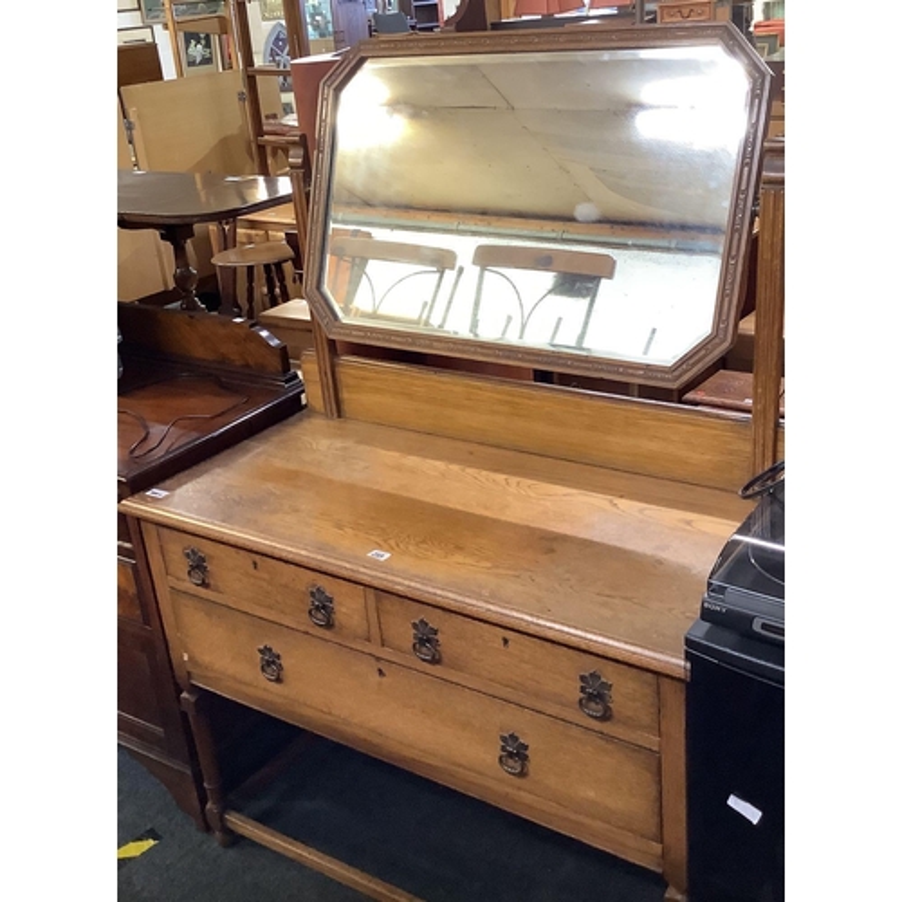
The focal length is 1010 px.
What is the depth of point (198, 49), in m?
4.88
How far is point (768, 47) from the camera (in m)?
2.35
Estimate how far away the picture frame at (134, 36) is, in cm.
599.4
